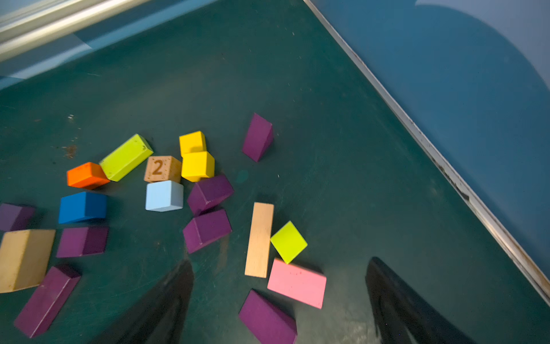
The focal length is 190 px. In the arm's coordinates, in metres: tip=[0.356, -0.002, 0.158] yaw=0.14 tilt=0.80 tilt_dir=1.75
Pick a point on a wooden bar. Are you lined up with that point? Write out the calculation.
Wooden bar: pixel (258, 240)
Going straight down, the gripper lands at: (280, 253)
Error right in the image ≈ -0.026 m
Error up in the image ≈ 0.013 m
Image right, in the arm's axes = (cos(yaw), sin(yaw)) = (cos(0.14), sin(0.14)) = (0.990, 0.140)
Image up, in the arm's axes = (-sin(yaw), cos(yaw)) = (-0.140, 0.990)
Move = error right * image right + error up * image up = -0.026 * (0.990, 0.140) + 0.013 * (-0.140, 0.990) = (-0.028, 0.009) m
Goal = tip + move = (0.356, -0.002) + (-0.028, 0.009) = (0.328, 0.007) m
Length of the move = sqrt((-0.028)^2 + 0.009^2) = 0.029 m
Lined up (within 0.02 m)? 0.029 >= 0.02, so no
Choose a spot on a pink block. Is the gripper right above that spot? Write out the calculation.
Pink block: pixel (296, 283)
Going straight down, the gripper lands at: (280, 253)
Error right in the image ≈ 0.016 m
Error up in the image ≈ -0.029 m
Image right, in the arm's axes = (cos(yaw), sin(yaw)) = (cos(0.14), sin(0.14)) = (0.990, 0.140)
Image up, in the arm's axes = (-sin(yaw), cos(yaw)) = (-0.140, 0.990)
Move = error right * image right + error up * image up = 0.016 * (0.990, 0.140) + (-0.029) * (-0.140, 0.990) = (0.020, -0.026) m
Goal = tip + move = (0.356, -0.002) + (0.020, -0.026) = (0.376, -0.028) m
Length of the move = sqrt(0.020^2 + (-0.026)^2) = 0.033 m
Lined up (within 0.02 m)? 0.033 >= 0.02, so no
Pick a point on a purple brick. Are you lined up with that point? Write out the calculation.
Purple brick: pixel (268, 318)
Going straight down, the gripper lands at: (280, 253)
Error right in the image ≈ -0.013 m
Error up in the image ≈ -0.059 m
Image right, in the arm's axes = (cos(yaw), sin(yaw)) = (cos(0.14), sin(0.14)) = (0.990, 0.140)
Image up, in the arm's axes = (-sin(yaw), cos(yaw)) = (-0.140, 0.990)
Move = error right * image right + error up * image up = -0.013 * (0.990, 0.140) + (-0.059) * (-0.140, 0.990) = (-0.005, -0.060) m
Goal = tip + move = (0.356, -0.002) + (-0.005, -0.060) = (0.351, -0.062) m
Length of the move = sqrt((-0.005)^2 + (-0.060)^2) = 0.060 m
Lined up (within 0.02 m)? 0.060 >= 0.02, so no
